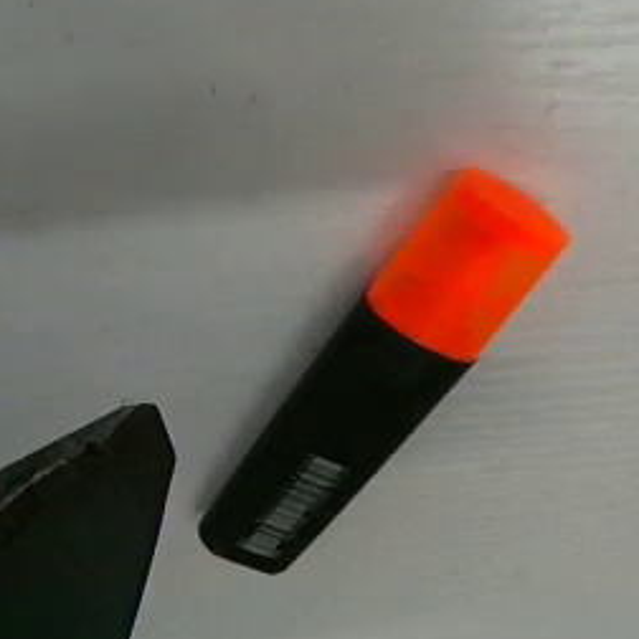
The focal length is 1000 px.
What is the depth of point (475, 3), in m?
0.174
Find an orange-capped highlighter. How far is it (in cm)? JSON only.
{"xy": [447, 287], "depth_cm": 18.8}
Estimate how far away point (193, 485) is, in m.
0.223
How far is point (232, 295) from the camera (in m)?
0.198
